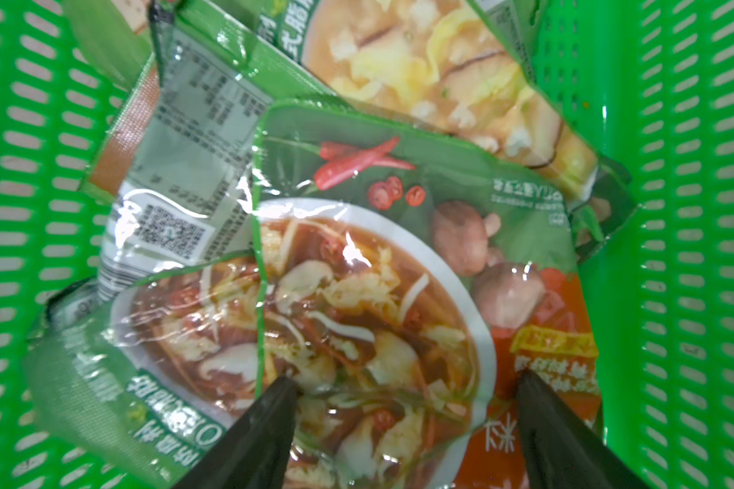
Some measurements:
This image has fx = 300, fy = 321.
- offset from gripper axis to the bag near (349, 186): Left 1.3 cm, up 6.1 cm
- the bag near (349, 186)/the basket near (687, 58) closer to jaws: The bag
